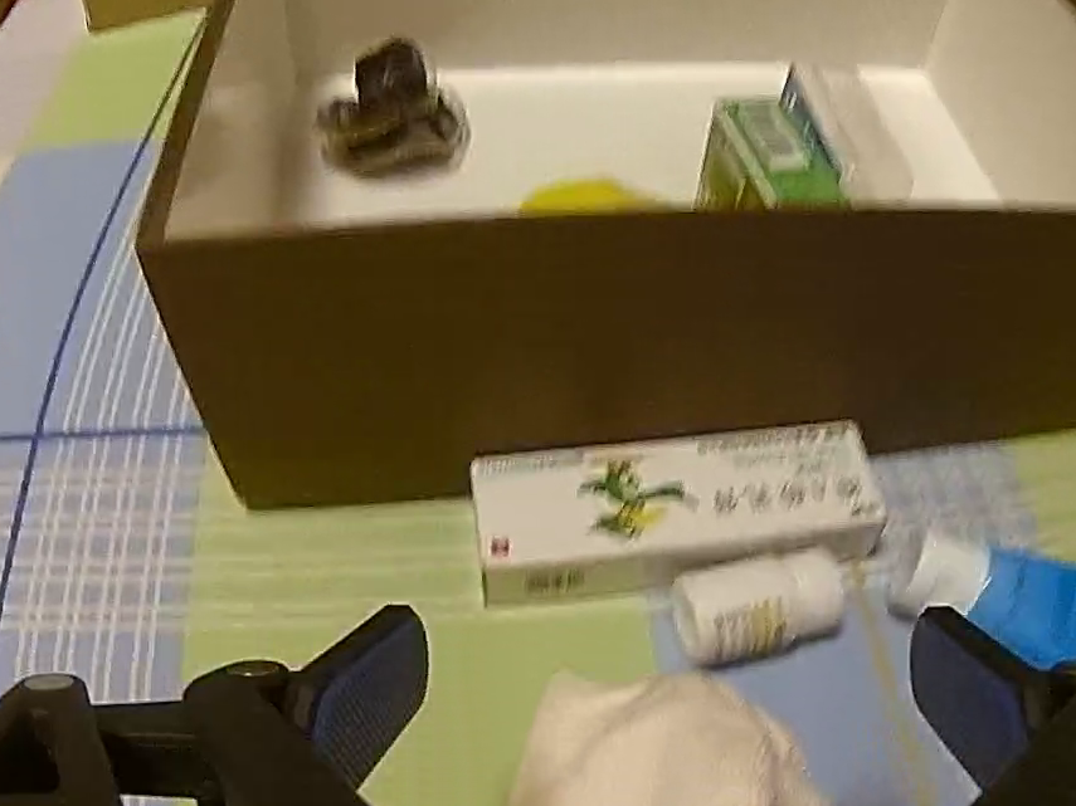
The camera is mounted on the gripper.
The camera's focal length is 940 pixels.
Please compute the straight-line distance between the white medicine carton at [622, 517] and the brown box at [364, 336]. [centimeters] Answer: 9.4
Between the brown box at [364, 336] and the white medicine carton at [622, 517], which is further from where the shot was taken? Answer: white medicine carton
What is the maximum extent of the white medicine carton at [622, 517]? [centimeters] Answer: 12.5
